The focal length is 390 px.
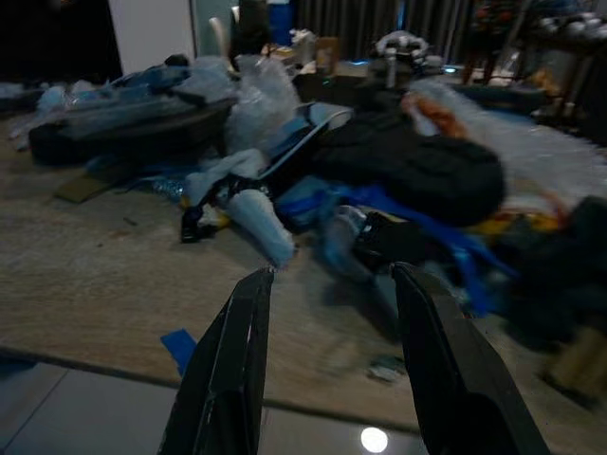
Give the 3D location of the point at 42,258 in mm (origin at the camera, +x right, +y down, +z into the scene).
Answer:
(-218, 29, 323)

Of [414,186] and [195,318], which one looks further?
[414,186]

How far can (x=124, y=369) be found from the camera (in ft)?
0.755

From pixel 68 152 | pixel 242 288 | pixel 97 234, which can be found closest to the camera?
pixel 242 288

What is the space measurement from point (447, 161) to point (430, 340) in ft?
0.922

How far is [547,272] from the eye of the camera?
0.852 ft

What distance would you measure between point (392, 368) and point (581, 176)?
26.4 centimetres

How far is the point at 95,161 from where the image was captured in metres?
0.466

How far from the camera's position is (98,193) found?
425 mm

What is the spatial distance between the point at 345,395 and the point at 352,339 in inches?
1.62

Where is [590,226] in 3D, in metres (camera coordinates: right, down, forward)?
(0.195, 0.002, 0.263)

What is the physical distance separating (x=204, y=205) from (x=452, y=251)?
220 mm

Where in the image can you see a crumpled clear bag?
[261, 109]

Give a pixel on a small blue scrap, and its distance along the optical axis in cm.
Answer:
[181,345], 24.4 cm

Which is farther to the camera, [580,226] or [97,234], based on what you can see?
[97,234]

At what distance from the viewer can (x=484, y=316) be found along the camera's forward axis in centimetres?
26.1

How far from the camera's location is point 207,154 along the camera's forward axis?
43.4 cm

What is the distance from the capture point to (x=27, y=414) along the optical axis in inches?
37.65

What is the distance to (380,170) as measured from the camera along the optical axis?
349 mm
